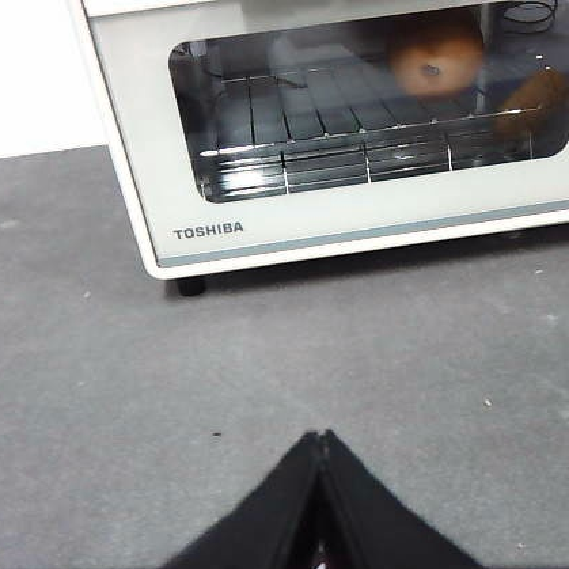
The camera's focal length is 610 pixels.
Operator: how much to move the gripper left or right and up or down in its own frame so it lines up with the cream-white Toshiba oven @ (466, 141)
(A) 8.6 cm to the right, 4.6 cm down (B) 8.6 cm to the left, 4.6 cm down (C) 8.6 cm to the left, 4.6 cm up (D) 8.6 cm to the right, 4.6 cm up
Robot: D
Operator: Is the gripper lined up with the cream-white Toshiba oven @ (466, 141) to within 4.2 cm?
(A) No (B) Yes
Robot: A
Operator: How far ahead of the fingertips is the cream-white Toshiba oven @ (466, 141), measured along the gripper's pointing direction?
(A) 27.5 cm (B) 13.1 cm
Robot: A
